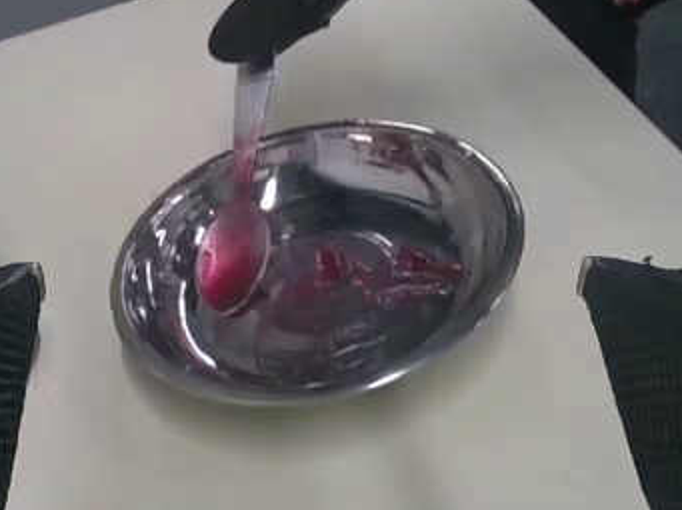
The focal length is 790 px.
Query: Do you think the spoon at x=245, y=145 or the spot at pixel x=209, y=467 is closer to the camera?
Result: The spot at pixel x=209, y=467
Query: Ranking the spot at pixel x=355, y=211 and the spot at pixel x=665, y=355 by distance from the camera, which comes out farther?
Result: The spot at pixel x=355, y=211
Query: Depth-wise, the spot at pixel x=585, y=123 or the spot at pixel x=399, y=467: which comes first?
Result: The spot at pixel x=399, y=467
